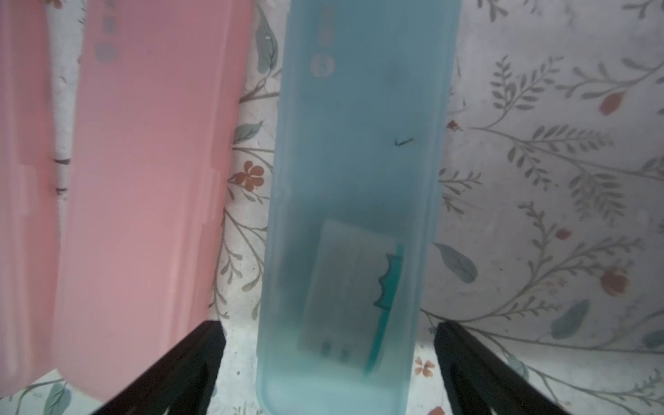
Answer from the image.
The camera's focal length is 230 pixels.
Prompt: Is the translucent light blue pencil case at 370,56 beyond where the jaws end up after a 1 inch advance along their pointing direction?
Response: Yes

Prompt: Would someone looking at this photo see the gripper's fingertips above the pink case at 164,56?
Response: No

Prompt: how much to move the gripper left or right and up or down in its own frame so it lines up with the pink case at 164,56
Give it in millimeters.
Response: 92 millimeters to the left, 99 millimeters up

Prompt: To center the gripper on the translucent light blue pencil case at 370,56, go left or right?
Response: Right

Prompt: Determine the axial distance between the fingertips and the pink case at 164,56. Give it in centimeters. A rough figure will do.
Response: Roughly 9 centimeters

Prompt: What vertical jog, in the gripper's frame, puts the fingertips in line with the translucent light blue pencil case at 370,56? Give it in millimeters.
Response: 98 millimeters up

